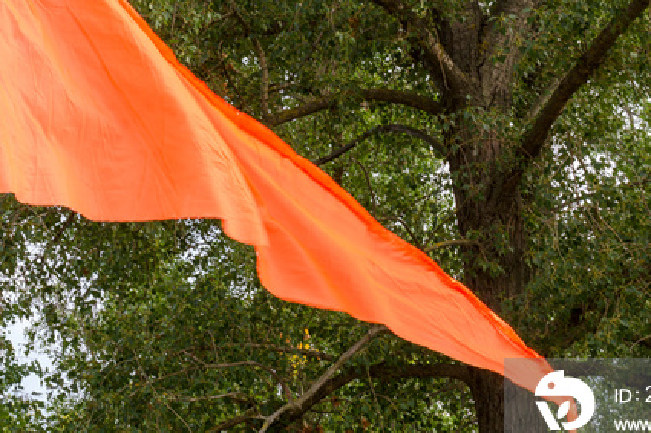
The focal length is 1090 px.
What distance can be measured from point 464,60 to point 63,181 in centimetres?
744

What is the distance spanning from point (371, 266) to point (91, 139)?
1487mm

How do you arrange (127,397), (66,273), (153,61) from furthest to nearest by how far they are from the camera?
(66,273)
(127,397)
(153,61)

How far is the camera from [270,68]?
11647 millimetres

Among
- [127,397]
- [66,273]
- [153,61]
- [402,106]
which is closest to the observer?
[153,61]

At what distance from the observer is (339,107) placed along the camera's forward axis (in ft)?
36.5

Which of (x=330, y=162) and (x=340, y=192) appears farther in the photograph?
(x=330, y=162)

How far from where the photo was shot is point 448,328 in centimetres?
541

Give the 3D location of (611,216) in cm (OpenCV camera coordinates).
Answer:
(250, 0, 973)

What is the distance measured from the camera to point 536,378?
642cm

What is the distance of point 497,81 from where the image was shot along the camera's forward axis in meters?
11.2

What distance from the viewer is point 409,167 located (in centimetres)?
1360

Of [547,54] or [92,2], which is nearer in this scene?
[92,2]

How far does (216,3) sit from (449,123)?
270 centimetres

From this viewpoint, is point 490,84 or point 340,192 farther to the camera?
point 490,84

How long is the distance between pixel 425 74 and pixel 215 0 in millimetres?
2665

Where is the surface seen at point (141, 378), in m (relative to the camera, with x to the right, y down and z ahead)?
(-1.60, 1.41, 9.48)

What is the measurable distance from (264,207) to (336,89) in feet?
19.3

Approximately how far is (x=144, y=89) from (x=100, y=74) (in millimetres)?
230

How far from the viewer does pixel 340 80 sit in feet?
35.1

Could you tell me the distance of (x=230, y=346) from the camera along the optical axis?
10039 mm

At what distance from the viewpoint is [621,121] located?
11.9 m

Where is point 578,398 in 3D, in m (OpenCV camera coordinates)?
(2.11, 1.52, 9.36)
